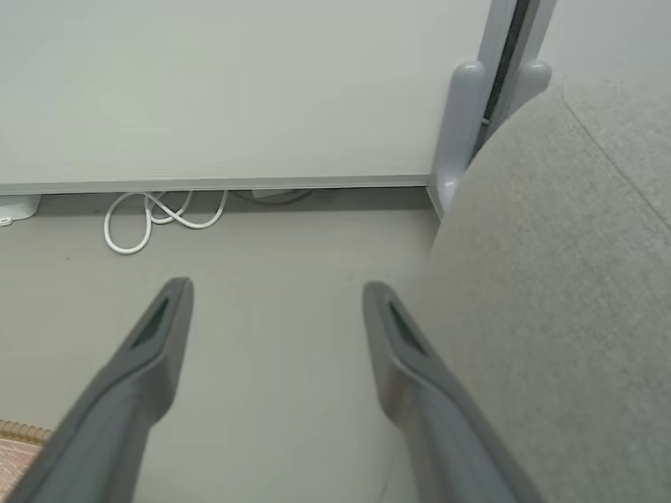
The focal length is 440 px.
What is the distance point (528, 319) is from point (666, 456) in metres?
0.086

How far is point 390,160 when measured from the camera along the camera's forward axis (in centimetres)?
64.2

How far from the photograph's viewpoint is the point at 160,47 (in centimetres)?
50.5

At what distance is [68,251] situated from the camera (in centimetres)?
61.7

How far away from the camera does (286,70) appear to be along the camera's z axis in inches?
21.25

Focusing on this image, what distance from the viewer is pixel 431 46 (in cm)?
53.8

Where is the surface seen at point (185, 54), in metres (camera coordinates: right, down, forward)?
(-0.183, -0.241, 0.514)

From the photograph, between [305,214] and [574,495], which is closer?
[574,495]

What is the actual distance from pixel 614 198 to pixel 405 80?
408 mm

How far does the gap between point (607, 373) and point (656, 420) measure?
0.024 meters

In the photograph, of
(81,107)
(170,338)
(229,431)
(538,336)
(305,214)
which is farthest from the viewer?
(305,214)

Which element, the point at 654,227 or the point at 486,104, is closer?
the point at 654,227

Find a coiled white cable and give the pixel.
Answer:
(161,217)

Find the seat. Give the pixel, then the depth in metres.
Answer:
(647, 293), 0.170 metres

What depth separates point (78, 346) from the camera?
497mm

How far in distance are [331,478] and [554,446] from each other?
28.5 centimetres

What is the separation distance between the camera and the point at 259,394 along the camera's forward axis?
18.60 inches

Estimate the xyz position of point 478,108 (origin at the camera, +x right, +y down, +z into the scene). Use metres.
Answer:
(0.184, -0.186, 0.595)

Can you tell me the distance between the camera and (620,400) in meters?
0.162
